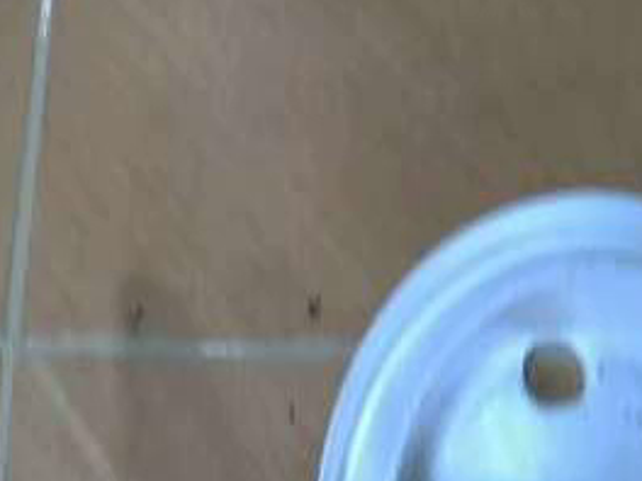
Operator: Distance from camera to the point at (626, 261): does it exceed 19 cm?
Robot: no
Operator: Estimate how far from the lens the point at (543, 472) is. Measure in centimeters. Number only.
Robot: 13.7
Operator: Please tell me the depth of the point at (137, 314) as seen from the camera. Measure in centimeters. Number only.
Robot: 14.8
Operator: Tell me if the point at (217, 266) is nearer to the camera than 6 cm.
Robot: no
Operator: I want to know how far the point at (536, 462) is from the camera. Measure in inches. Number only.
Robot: 5.4
